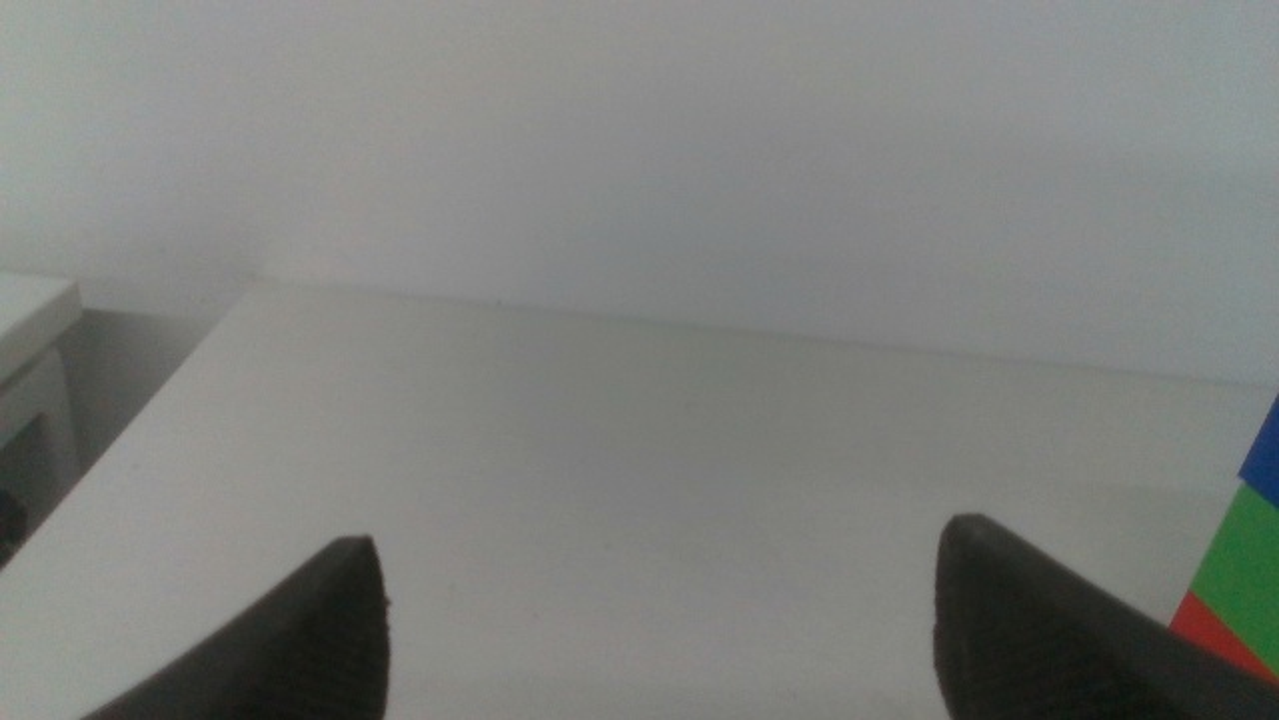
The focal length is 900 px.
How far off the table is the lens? 25.8 centimetres
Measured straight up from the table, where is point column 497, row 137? 11.9 centimetres
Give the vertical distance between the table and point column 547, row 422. 0.0 centimetres
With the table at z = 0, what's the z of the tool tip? 17.9 centimetres
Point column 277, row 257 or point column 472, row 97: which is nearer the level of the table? point column 277, row 257
